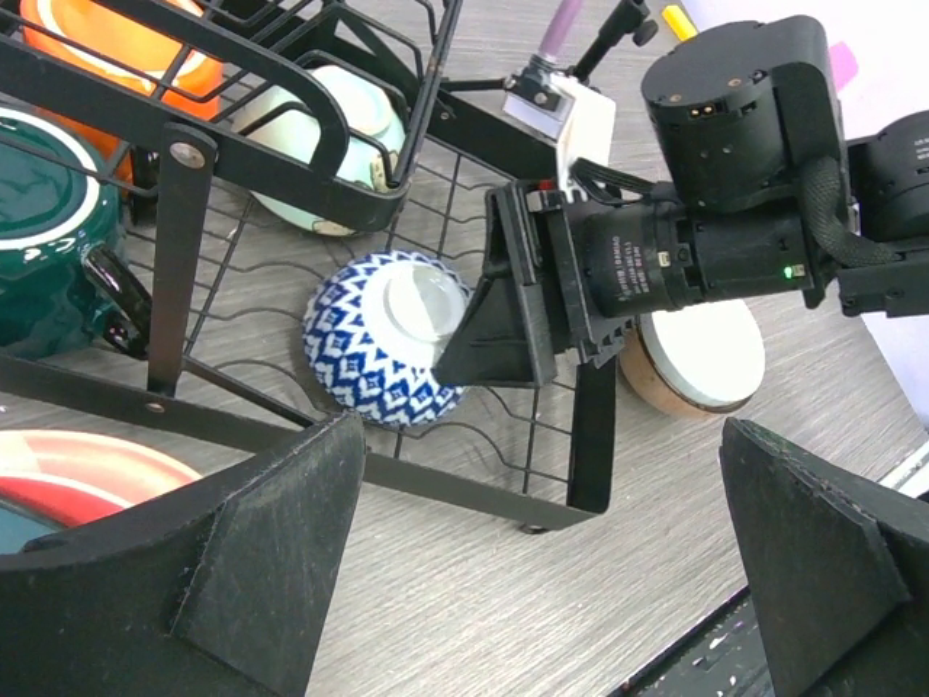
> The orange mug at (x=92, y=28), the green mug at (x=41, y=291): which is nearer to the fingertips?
The green mug
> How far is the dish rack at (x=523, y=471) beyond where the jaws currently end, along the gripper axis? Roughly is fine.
About 13 centimetres
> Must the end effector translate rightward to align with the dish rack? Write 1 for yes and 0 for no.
0
